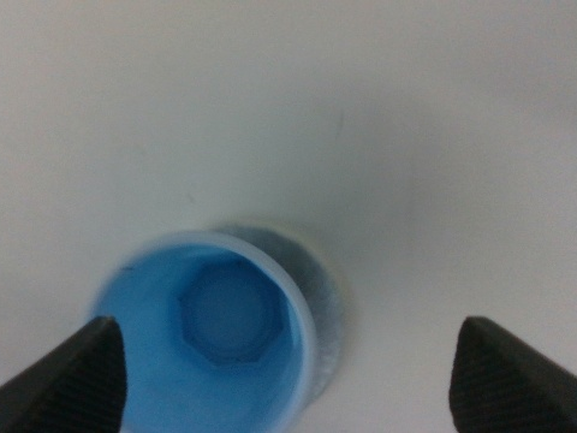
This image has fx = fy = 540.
TCP approach distance the cup (cm) = 10.7
required lateral move for the cup = left
